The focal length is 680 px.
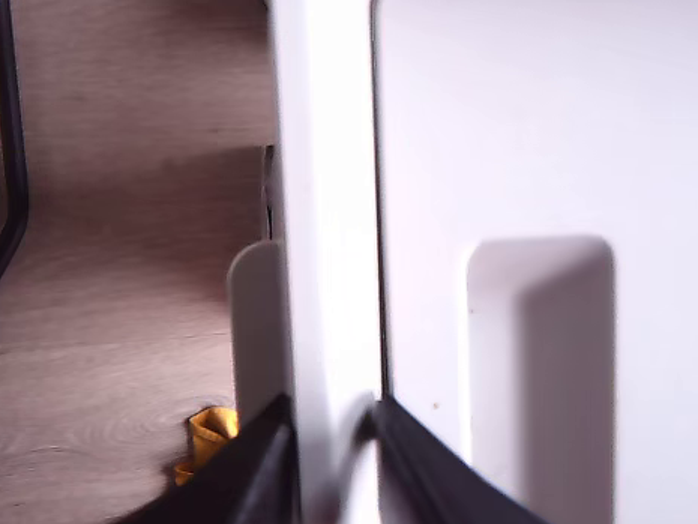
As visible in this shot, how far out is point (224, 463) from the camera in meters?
0.099

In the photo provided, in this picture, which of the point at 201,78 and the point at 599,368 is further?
the point at 201,78

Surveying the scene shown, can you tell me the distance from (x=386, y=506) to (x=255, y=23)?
0.707m

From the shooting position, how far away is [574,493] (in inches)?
5.76

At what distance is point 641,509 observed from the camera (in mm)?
148

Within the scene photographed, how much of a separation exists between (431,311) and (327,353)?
2.9 cm

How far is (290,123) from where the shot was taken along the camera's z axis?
0.109m

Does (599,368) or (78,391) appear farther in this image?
(78,391)

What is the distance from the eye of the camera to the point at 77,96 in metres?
0.720

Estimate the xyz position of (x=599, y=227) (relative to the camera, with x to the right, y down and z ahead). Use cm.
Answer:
(5.0, -0.7, 13.9)

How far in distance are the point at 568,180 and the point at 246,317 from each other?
0.236 feet

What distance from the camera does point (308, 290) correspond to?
0.365ft

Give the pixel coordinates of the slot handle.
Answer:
(539,361)

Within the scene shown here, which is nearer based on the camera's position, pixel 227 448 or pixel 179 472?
pixel 227 448

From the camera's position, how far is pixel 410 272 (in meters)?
0.132

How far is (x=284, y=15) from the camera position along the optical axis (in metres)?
0.108

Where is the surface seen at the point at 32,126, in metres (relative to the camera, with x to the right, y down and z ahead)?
(-0.334, -0.143, 0.713)

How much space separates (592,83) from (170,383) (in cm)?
71.6
